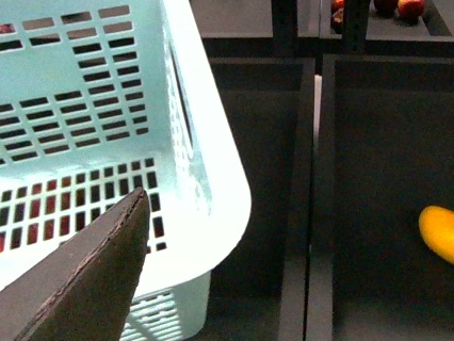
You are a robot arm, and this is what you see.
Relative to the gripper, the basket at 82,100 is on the left.
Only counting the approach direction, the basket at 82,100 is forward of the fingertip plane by 27.2 cm.
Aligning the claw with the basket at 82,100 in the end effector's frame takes 20.2 cm left and 12.0 cm down.
